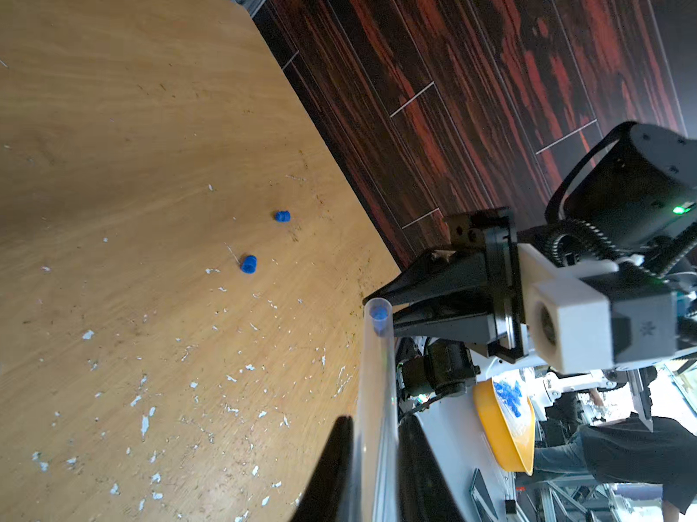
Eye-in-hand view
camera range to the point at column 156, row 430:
10 inches
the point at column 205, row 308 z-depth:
13 inches
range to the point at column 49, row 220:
10 inches
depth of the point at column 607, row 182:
7 inches
